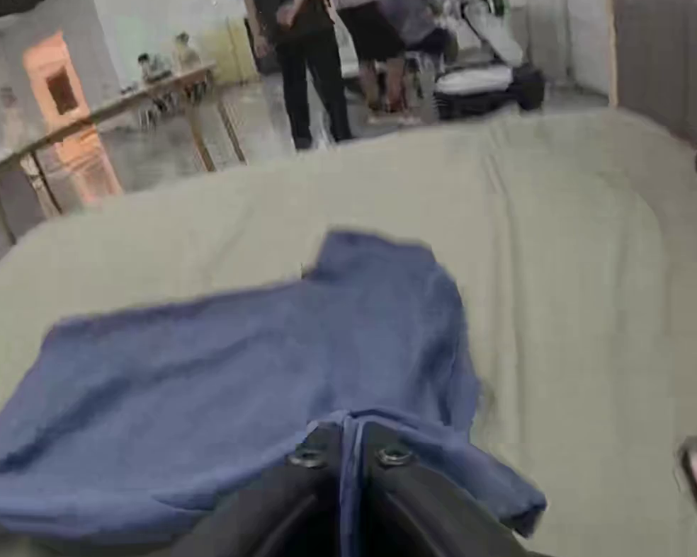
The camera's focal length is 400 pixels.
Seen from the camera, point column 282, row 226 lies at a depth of 70.4 cm.
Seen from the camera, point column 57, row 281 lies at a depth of 75.8 cm.
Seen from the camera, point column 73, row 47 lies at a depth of 517.5 cm.
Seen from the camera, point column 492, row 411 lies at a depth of 32.6 cm.
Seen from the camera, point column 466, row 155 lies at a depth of 80.1 cm.
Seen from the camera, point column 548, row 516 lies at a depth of 23.9 cm.
